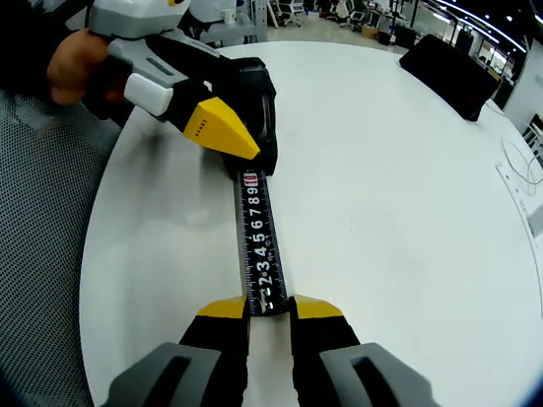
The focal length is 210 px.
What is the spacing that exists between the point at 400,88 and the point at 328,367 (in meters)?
0.41

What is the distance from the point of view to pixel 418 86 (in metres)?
0.30

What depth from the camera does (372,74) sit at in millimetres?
303

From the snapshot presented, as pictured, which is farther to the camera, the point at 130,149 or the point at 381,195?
the point at 130,149

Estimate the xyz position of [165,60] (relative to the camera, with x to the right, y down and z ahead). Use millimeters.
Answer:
(-73, -99, 106)

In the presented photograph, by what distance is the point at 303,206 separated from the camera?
162mm

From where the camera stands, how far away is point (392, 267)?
0.13 m

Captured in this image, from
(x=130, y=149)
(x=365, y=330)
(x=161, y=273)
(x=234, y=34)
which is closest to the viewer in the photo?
(x=365, y=330)

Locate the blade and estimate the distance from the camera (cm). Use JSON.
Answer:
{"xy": [257, 241], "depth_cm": 13.2}

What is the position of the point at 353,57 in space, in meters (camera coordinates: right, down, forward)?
(0.182, -0.315, 0.349)

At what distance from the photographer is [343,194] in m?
0.17

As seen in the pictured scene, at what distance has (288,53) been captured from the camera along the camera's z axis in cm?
34.3

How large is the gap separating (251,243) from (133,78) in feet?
0.43

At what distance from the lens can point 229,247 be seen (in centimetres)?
14.5

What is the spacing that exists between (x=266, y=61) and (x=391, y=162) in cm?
28.5

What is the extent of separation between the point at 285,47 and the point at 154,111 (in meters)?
0.40

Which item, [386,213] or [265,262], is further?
[386,213]

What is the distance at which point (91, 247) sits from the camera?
0.460 ft
